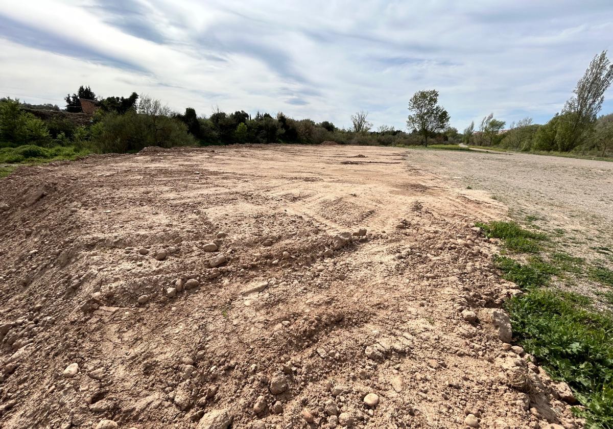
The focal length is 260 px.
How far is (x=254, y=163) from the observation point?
378 inches

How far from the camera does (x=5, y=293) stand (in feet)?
8.81

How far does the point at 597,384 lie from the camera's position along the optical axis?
1646 mm

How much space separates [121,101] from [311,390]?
25.1m

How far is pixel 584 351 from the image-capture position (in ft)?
6.03

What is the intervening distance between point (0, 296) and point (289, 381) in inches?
125

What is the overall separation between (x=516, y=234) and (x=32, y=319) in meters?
5.58

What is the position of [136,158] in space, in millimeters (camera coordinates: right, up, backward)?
(-6309, 2090, -9641)

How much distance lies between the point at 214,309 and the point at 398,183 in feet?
19.7

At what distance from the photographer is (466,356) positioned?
1.89m

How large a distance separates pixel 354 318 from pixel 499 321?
1176 mm

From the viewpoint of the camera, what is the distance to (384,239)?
354cm

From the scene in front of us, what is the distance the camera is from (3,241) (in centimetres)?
374

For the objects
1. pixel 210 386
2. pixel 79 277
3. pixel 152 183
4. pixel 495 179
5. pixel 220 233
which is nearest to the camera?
pixel 210 386

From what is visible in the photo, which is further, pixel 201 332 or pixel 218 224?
pixel 218 224

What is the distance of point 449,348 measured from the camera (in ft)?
6.39

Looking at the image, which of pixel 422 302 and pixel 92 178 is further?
pixel 92 178

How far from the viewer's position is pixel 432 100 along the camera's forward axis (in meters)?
31.0

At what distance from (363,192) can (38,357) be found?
5.26 m

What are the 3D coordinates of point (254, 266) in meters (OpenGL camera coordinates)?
(-0.57, -0.57, -2.87)

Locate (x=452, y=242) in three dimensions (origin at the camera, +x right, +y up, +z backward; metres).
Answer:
(1.93, -0.37, -3.43)

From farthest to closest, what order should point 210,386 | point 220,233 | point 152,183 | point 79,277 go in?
point 152,183 → point 220,233 → point 79,277 → point 210,386
